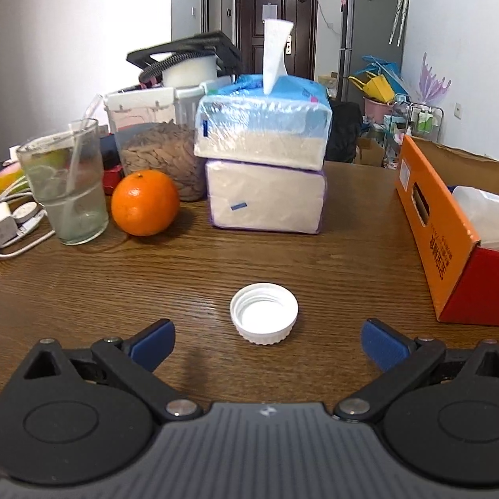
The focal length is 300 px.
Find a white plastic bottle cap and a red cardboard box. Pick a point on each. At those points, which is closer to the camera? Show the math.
White plastic bottle cap: pixel (263, 310), depth ≈ 17.8 cm
Red cardboard box: pixel (476, 285), depth ≈ 15.4 cm
Compare the depths: 15.4 < 17.8
Closer: red cardboard box
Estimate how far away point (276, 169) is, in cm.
22.4
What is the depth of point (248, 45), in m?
3.574
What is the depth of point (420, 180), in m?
0.245
